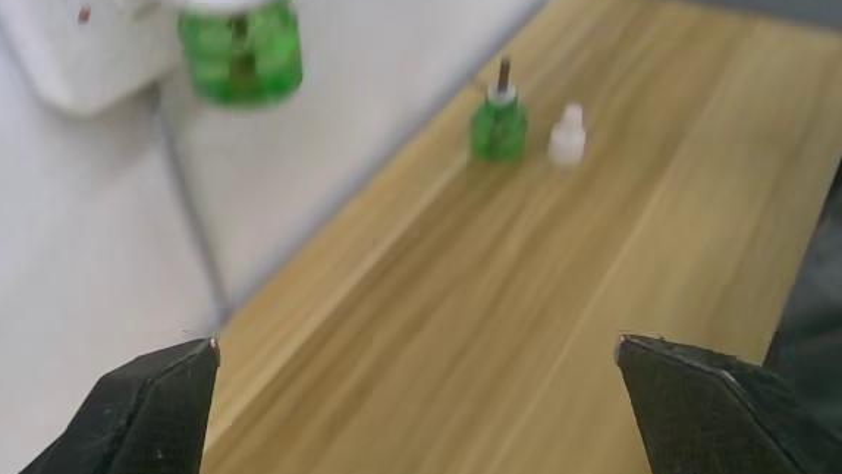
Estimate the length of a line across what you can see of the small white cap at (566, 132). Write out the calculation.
Actual size ≈ 4.4 cm
Opposite edges: (566, 106), (566, 166)
Apparent size = 166 - 106 = 60 px
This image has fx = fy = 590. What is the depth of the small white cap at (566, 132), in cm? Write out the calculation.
Distance = focal length · actual size / apparent size = 590 · 4.4 / 60 = 43.3 cm
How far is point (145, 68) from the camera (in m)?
0.22
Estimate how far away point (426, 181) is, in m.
0.45
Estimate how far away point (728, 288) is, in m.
0.37
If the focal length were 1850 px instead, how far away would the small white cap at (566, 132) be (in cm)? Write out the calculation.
Distance = focal length · actual size / apparent size = 1850 · 4.4 / 60 = 135.7 cm
